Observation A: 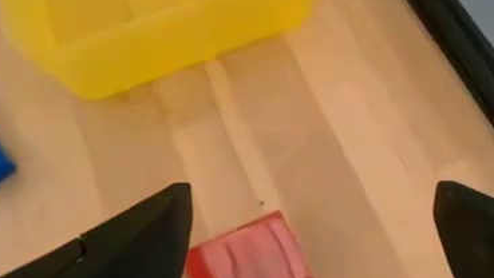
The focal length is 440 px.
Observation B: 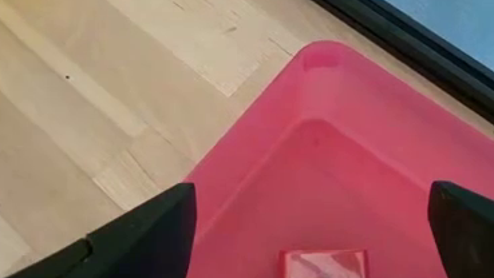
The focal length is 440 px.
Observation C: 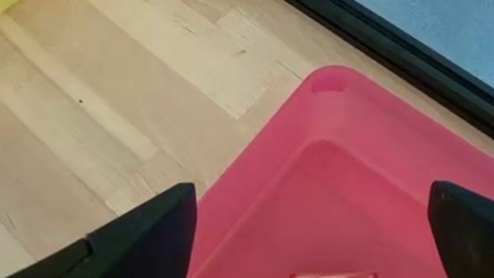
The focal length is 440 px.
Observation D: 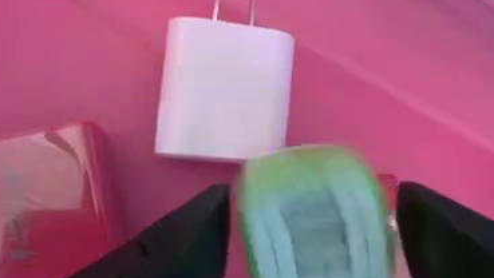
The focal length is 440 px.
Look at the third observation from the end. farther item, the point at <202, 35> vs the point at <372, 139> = The point at <202, 35>.
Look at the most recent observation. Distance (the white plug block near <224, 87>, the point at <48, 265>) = 7 centimeters.
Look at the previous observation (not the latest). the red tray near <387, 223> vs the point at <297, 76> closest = The red tray near <387, 223>.
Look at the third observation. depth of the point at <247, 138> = 28 centimeters.
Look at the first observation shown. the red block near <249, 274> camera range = 21 centimeters.
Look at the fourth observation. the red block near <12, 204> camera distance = 12 centimeters.
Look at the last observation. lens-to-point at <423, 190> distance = 10 centimeters.
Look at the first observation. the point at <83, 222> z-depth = 25 centimeters.
